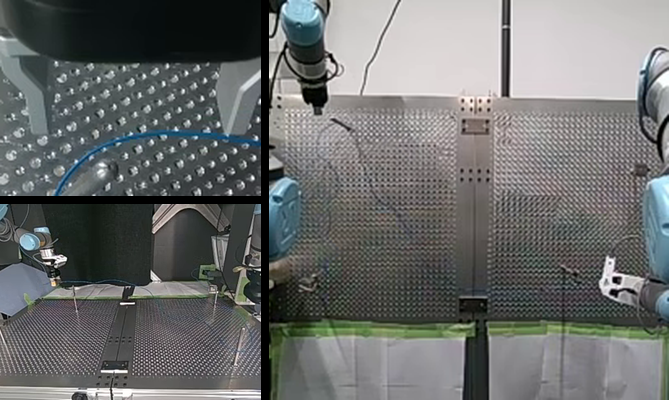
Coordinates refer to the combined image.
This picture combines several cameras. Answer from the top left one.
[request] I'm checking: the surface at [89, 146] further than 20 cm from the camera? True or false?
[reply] true
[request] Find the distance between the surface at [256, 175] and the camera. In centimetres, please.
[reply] 45.5 cm
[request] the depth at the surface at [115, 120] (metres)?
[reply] 0.426 m
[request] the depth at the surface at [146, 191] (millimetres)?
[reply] 411 mm
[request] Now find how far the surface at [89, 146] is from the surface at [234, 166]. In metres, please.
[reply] 0.136 m
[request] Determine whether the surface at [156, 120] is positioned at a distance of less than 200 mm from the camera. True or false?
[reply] false
